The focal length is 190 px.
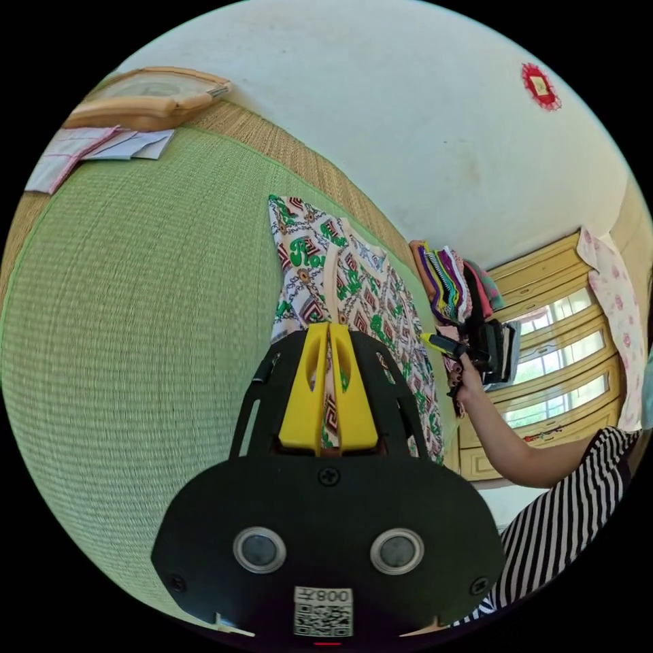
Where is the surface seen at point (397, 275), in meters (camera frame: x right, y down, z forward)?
(0.295, -0.250, 0.795)

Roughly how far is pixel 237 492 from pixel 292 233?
16.02 inches

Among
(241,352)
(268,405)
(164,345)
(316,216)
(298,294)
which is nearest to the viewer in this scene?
(268,405)

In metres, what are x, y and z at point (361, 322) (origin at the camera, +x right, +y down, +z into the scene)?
(0.075, -0.025, 0.461)

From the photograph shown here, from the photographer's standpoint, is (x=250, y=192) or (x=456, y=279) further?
(x=456, y=279)

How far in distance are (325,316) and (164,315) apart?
0.872 ft

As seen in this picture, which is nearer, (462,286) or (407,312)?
(407,312)

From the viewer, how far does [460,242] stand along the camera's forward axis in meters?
1.253

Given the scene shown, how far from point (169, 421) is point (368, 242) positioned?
0.739 m

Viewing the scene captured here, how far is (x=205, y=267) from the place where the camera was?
217 mm

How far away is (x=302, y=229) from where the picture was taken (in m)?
0.385

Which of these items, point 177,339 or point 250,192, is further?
point 250,192

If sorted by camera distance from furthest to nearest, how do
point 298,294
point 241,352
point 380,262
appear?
point 380,262, point 298,294, point 241,352

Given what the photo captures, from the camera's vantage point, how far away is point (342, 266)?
0.463 meters

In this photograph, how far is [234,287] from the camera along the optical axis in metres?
0.246

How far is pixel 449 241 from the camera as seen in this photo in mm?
1254

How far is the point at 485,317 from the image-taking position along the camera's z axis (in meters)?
1.393

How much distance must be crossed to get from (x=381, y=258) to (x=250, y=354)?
632 mm

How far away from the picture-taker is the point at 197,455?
0.496ft

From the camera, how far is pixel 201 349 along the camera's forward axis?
192mm

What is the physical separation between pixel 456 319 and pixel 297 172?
126.1 cm

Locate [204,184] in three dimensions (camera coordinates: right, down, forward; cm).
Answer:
(-22.3, -26.0, 23.0)

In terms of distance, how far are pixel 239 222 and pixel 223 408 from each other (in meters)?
0.291
